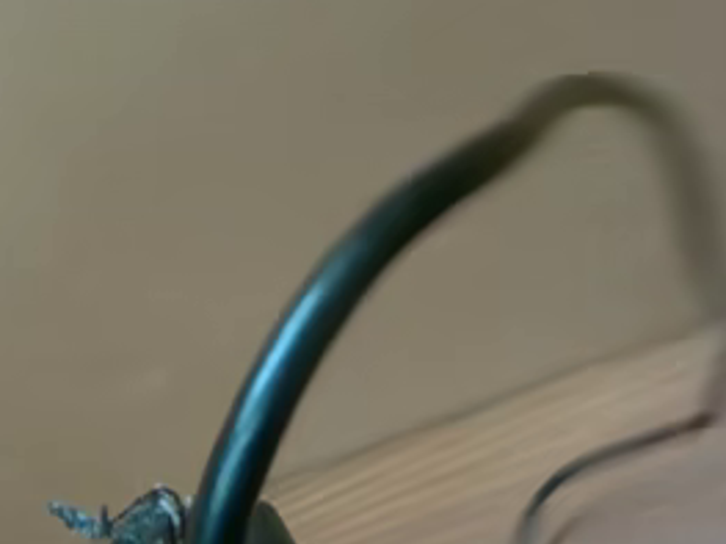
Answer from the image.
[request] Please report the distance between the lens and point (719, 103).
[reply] 35.7 centimetres
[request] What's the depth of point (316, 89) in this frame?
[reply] 35.7 centimetres
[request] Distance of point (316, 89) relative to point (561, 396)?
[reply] 20.8 centimetres
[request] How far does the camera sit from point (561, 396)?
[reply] 46.7 centimetres
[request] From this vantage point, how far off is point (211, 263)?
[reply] 42.4 centimetres
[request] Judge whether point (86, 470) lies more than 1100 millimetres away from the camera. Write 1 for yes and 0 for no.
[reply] 0
